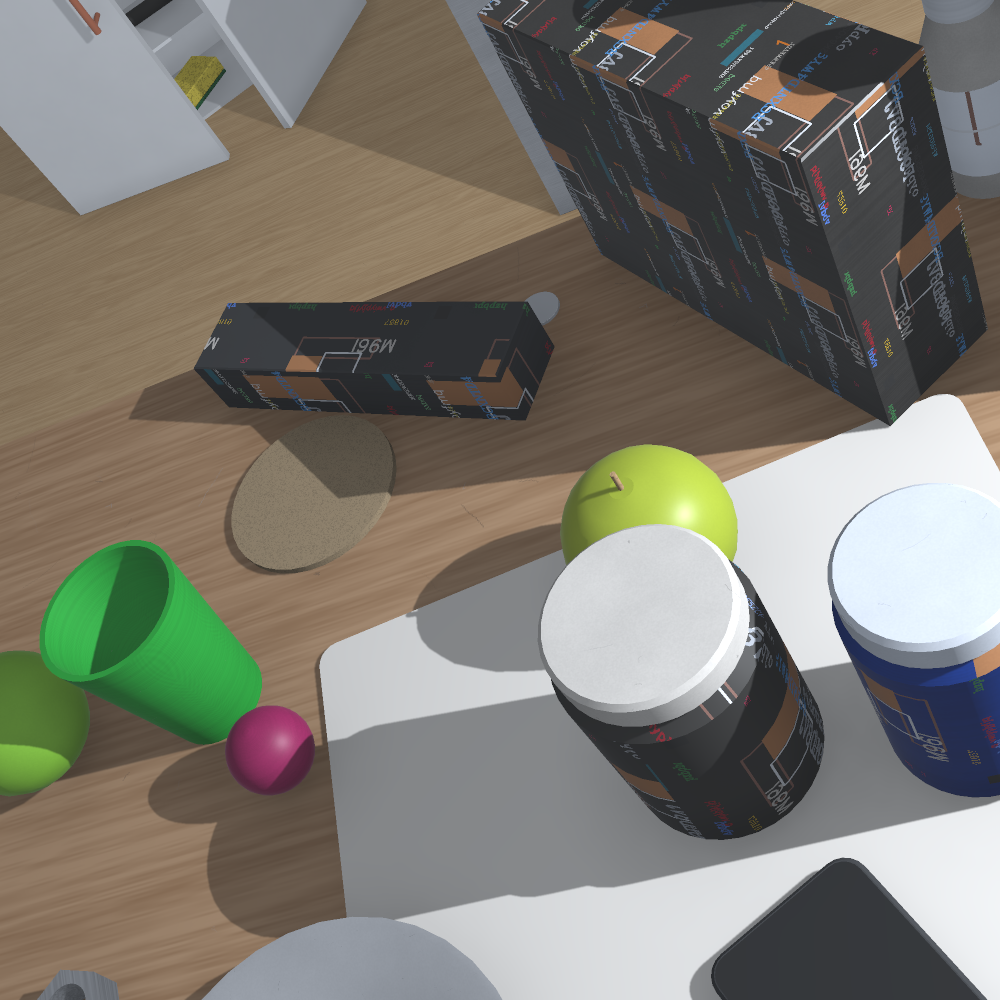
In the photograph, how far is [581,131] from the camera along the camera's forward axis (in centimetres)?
63.4

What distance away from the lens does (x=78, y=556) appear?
789 millimetres

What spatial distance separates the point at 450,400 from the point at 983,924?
35.7 cm

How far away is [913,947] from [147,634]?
378 mm

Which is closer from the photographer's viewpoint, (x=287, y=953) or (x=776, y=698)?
(x=776, y=698)

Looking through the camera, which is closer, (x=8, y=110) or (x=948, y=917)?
(x=948, y=917)

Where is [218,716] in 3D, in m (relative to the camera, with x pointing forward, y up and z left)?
(0.656, -0.101, 0.131)

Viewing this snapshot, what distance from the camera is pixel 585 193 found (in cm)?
69.3

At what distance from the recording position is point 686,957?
52.0 cm

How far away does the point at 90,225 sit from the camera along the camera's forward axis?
2322 mm

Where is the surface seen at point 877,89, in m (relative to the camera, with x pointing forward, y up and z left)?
(0.497, 0.145, -0.133)

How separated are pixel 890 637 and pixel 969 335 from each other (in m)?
0.231

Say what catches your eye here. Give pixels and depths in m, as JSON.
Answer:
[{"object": "coin", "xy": [544, 306], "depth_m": 0.743}, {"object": "box", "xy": [761, 176], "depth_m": 0.526}]

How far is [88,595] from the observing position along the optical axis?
2.134 ft

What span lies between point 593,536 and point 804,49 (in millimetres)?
202

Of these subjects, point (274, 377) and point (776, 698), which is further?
point (274, 377)

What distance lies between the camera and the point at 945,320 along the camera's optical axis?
0.595m

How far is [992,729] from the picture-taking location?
0.460 metres
